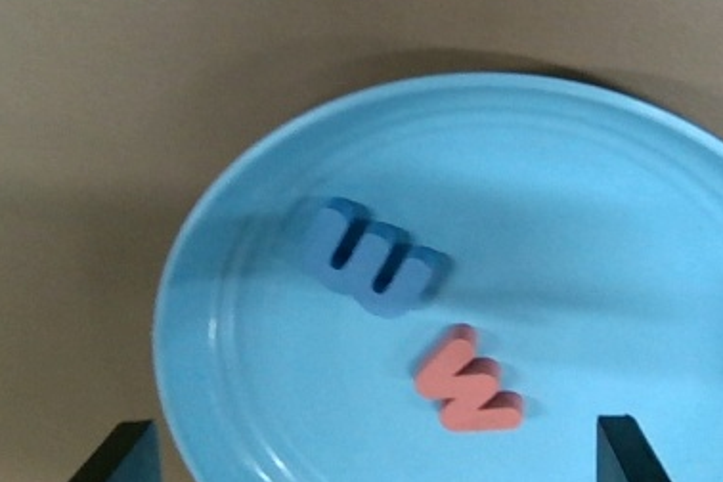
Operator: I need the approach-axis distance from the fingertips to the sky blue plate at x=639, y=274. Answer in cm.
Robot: about 4.4 cm
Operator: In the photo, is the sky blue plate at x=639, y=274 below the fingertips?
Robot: no
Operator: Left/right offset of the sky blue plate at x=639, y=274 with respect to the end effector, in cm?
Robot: 7.0 cm right
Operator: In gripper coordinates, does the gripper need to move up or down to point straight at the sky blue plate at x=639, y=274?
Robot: up
